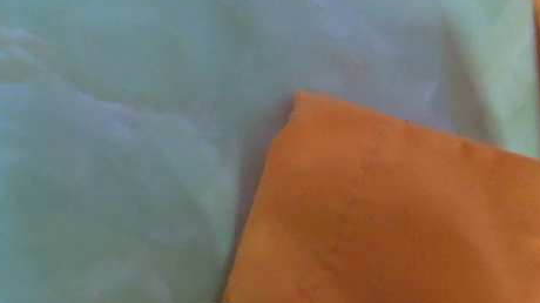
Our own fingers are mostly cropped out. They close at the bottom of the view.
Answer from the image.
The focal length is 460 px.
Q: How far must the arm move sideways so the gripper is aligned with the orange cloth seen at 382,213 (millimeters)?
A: 14 mm to the right
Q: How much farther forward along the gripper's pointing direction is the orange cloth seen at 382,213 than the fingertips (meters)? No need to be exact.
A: approximately 0.01 m
